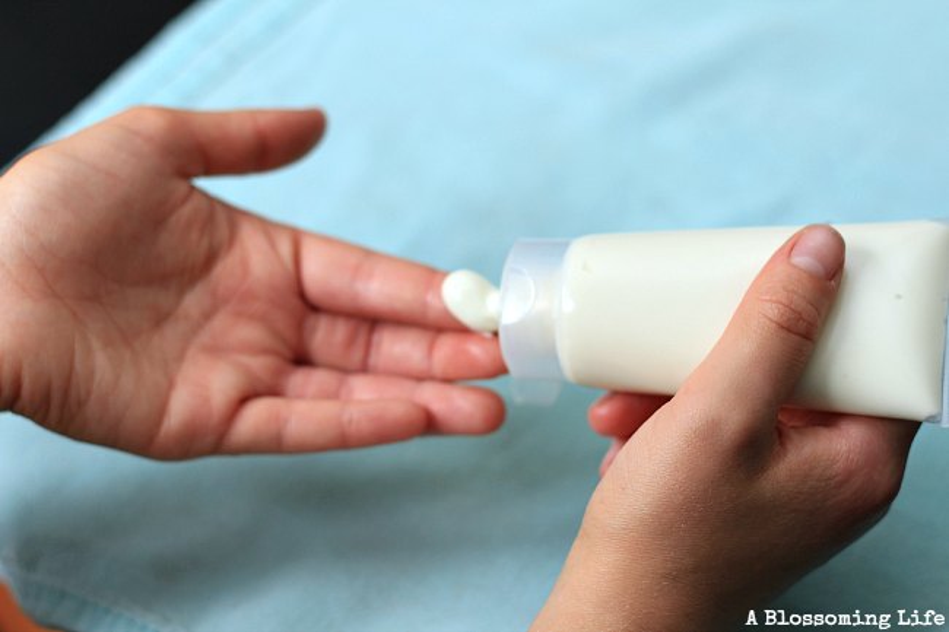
Question: Tell me the distance from the camera to point (556, 53). I need it in cm. Round it. Format: JSON
Answer: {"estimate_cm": 48}

Question: Estimate, in the real 3D scene, the distance from point (243, 123) to the plastic bottle cap at (532, 313). I need it in cm. Round it. Format: JSON
Answer: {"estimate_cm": 11}

Question: I need the actual distance from the dollop of white lotion at (472, 299) to point (901, 359), not the on-screen one. I need it in cm. Round it. Format: JSON
Answer: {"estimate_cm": 11}

Question: Given point (901, 359) and point (853, 76), return the one closer to the camera. Format: JSON
Answer: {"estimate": "point (901, 359)"}

Question: I'd like the distance from the camera to the dollop of white lotion. I need it in cm. Round it. Format: JSON
Answer: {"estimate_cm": 37}

Question: Estimate how far from the lens the plastic bottle cap is. I need it in cm. Round it. Format: JSON
Answer: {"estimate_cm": 34}

Question: How far would I have to move to get from point (556, 53) to point (853, 76) in a straight line in cm? Round it. Format: JSON
Answer: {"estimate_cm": 10}

Question: What's the depth of point (243, 123) in this frame in cm? Round it. Format: JSON
Answer: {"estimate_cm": 40}

